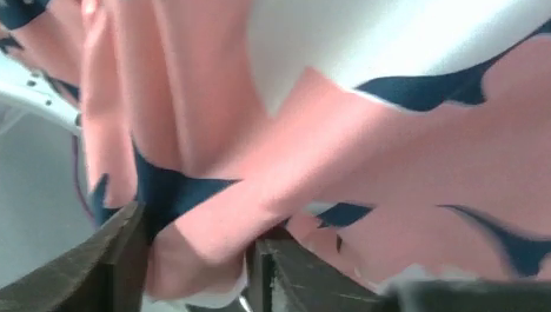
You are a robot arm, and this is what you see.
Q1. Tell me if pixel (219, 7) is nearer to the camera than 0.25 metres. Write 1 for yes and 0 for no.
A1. 1

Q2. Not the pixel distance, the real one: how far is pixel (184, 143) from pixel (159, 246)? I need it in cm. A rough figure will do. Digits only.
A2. 3

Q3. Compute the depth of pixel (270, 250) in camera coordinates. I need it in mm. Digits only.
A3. 105

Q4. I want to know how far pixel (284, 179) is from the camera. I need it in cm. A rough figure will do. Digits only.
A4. 11

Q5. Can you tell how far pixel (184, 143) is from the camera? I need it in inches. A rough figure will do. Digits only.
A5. 5

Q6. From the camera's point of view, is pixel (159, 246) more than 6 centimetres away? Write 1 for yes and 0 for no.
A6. 1

